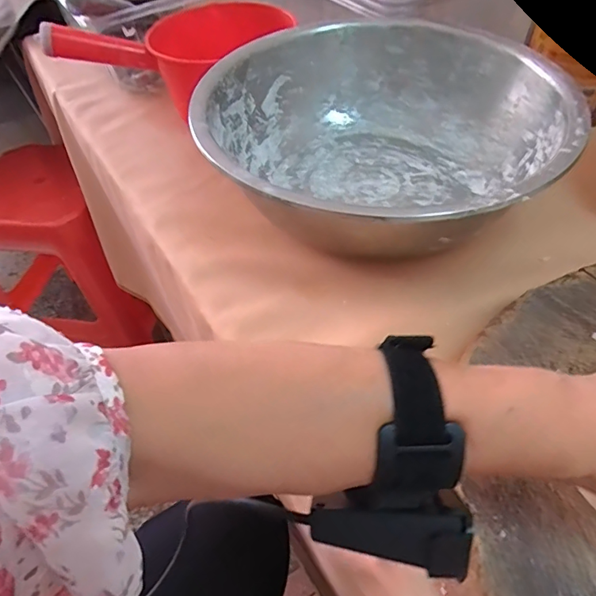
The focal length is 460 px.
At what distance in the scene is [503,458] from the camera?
0.185m

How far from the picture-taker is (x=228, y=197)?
0.499 m

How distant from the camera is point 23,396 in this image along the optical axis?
13.9 centimetres

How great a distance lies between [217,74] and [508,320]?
0.364 m

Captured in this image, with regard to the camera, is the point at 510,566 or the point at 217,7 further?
the point at 217,7

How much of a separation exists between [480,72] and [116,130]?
18.07 inches

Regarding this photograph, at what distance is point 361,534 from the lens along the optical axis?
212mm

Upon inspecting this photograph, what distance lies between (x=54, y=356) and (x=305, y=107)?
19.04 inches

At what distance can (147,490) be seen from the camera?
0.185 metres

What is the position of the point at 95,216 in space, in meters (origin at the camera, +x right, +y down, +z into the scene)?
(-0.386, -0.156, 0.878)

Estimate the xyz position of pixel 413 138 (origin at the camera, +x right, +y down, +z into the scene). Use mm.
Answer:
(141, -193, 556)

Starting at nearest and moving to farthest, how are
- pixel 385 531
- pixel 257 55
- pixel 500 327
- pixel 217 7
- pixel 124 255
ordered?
pixel 385 531
pixel 500 327
pixel 257 55
pixel 217 7
pixel 124 255

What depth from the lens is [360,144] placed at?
55.3 cm

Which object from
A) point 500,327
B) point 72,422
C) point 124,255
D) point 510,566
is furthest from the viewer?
point 124,255

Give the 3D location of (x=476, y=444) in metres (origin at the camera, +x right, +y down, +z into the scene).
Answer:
(0.072, 0.059, 0.184)

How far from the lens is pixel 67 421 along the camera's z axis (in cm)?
14.0

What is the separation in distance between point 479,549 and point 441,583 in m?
0.042

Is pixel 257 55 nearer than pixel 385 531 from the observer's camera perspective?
No

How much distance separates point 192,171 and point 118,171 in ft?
0.305

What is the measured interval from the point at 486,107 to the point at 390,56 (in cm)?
13.2

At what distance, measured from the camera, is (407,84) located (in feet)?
1.825

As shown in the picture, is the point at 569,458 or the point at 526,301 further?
the point at 526,301

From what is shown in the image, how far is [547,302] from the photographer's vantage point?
0.335m
